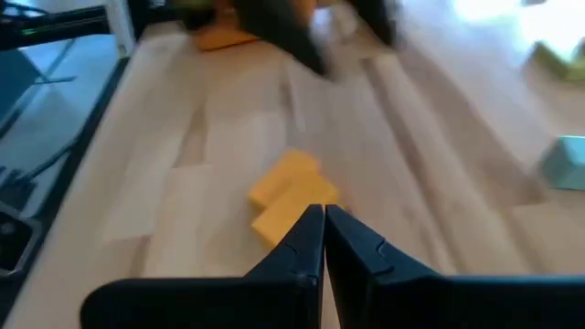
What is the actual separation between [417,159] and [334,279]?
19.8cm

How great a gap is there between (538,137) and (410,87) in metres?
0.12

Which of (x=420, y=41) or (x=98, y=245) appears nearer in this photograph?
(x=98, y=245)

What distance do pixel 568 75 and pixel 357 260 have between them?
1.184 feet

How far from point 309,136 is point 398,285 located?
0.815 ft

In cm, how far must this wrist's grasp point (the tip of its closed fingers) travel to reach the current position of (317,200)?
9.9

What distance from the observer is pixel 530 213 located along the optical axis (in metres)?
0.21

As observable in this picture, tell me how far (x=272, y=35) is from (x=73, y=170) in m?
0.25

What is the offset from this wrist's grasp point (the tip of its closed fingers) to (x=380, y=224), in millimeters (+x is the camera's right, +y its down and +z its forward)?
(51, 25, 112)

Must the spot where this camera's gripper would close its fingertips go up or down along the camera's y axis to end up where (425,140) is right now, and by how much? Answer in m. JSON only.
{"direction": "up", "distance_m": 0.041}

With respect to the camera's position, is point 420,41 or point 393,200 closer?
point 393,200

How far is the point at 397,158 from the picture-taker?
260 millimetres

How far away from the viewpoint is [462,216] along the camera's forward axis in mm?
218

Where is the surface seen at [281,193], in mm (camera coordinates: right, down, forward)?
(-12, 21, 227)

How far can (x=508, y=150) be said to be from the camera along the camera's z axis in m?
0.25

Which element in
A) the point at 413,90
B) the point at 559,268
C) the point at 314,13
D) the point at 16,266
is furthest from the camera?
the point at 314,13

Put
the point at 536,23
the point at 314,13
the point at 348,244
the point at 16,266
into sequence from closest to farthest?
the point at 348,244 < the point at 16,266 < the point at 536,23 < the point at 314,13

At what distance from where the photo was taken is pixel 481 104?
0.29 m

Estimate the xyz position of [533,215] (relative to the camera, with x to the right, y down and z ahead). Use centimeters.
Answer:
(16.9, 3.6, 21.2)

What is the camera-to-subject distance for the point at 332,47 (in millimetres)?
388

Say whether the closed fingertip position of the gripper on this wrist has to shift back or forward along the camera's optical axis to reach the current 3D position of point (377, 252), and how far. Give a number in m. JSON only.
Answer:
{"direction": "back", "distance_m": 0.041}

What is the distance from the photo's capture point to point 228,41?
411mm

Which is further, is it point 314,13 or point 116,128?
point 314,13

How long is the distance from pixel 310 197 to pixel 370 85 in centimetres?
17.8

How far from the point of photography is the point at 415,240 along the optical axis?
210 mm

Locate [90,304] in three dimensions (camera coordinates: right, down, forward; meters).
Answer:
(-0.026, 0.017, 0.036)

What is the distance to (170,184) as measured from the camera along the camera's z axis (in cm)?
27.0
